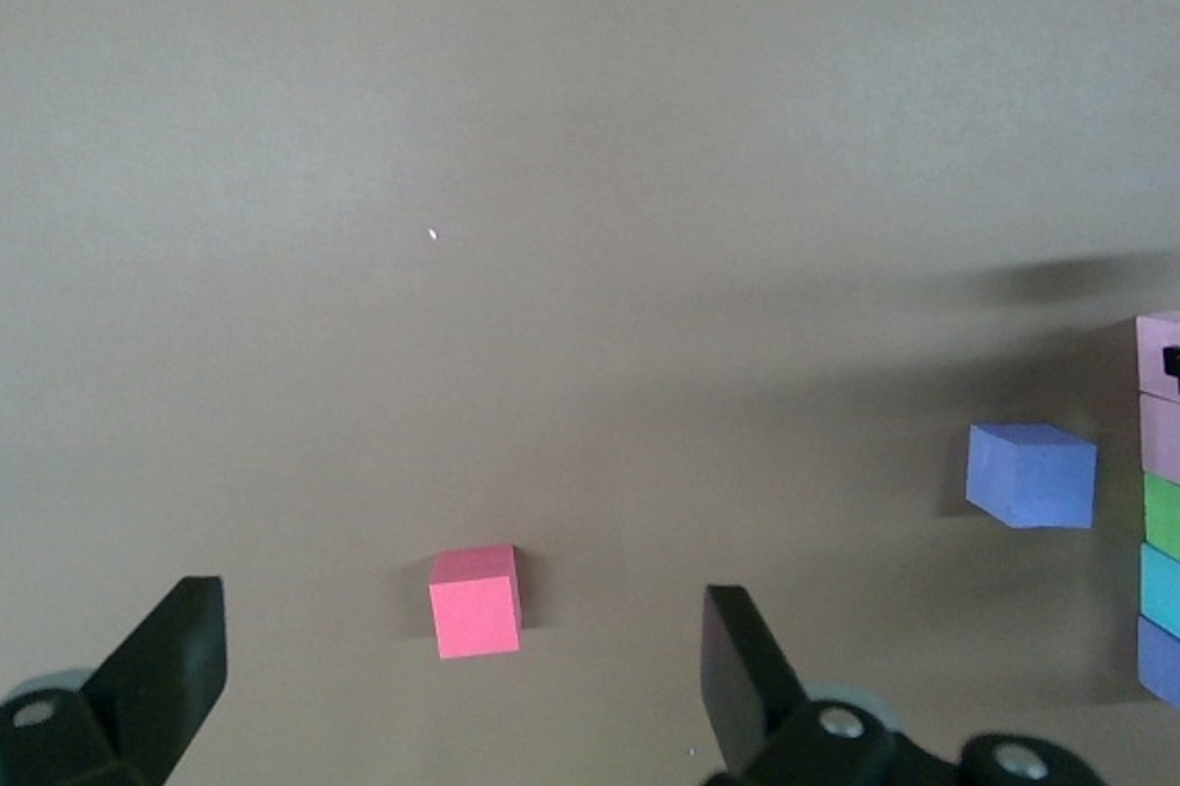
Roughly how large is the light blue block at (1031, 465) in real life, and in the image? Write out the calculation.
True size ≈ 7.8 cm
Edge pixels: (1031, 424), (1031, 527)
Size in the image = 527 - 424 = 103 px
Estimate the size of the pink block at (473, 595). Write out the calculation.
True size ≈ 7.6 cm
Edge pixels: (469, 550), (480, 652)
Size in the image = √((480 - 469)² + (652 - 550)²) = 103 px
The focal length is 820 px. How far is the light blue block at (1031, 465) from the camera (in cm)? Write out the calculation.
Depth = focal length · true size / size in the image = 820 · 7.8 / 103 = 62.1 cm
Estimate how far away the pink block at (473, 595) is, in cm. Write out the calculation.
Depth = focal length · true size / size in the image = 820 · 7.6 / 103 = 60.5 cm
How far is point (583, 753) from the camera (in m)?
0.680
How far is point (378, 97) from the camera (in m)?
0.606
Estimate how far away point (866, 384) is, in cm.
63.4
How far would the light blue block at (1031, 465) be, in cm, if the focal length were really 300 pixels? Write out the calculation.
Depth = focal length · true size / size in the image = 300 · 7.8 / 103 = 22.7 cm
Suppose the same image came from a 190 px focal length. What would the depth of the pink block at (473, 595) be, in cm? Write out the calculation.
Depth = focal length · true size / size in the image = 190 · 7.6 / 103 = 14.0 cm
